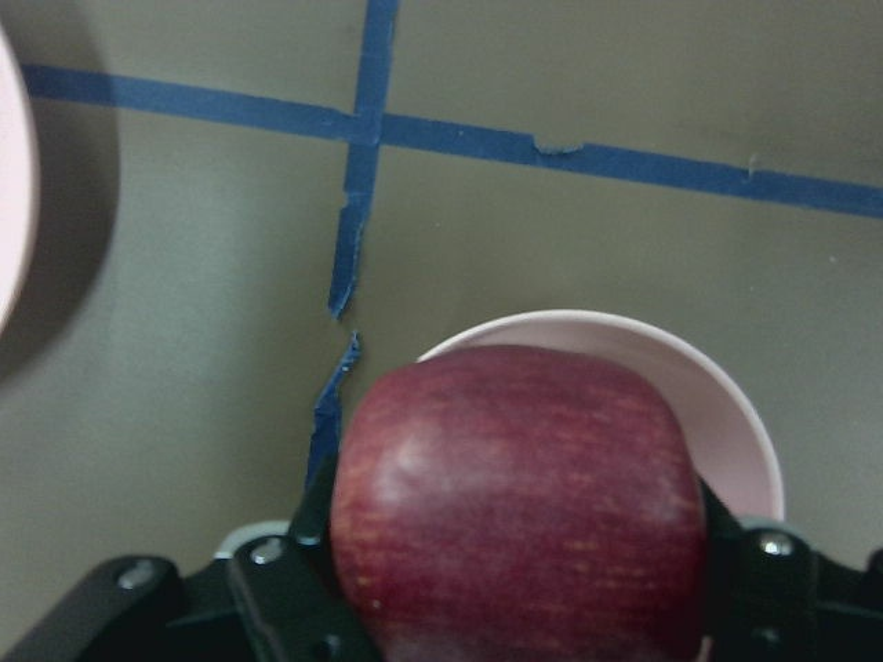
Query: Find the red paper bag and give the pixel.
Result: I can't tell, because I don't see any red paper bag.
